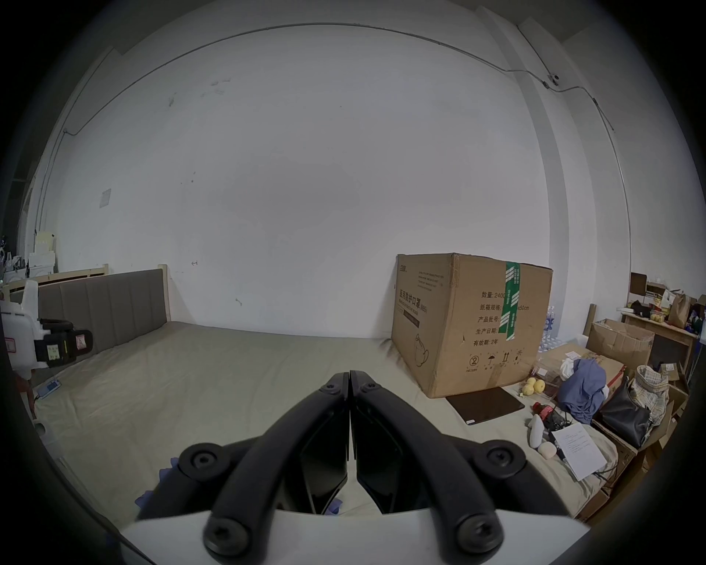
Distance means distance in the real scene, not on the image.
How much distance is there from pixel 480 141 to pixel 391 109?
2.260 feet

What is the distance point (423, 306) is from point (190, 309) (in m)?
1.374

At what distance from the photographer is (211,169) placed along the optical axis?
3.285 feet

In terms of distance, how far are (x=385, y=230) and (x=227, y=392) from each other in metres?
1.070

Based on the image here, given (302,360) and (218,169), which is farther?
(218,169)

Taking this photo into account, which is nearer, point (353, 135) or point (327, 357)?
point (327, 357)

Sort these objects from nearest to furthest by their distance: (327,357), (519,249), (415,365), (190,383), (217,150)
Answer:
1. (190,383)
2. (415,365)
3. (327,357)
4. (217,150)
5. (519,249)

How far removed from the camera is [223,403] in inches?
19.18

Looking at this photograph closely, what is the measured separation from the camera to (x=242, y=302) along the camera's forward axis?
1125 mm

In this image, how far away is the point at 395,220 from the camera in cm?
114.5

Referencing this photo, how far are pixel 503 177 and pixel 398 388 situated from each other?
157.9cm

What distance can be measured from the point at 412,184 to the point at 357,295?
2.392 feet

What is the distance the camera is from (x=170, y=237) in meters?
1.024

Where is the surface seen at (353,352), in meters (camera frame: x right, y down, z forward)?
(0.003, 0.337, 0.975)

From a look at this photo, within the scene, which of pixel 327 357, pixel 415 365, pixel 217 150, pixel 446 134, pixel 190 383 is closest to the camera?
pixel 190 383

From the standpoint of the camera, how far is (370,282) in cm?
117.8

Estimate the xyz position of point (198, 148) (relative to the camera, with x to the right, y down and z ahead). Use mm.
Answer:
(-1047, -917, 964)

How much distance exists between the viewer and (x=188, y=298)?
108.5 cm

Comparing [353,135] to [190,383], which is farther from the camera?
[353,135]

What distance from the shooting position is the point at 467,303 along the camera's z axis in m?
0.587

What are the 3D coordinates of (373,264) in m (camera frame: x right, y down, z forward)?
(0.113, -0.106, 1.166)

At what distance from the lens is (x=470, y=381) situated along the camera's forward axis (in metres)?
0.625

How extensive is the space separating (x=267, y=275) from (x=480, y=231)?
4.477ft
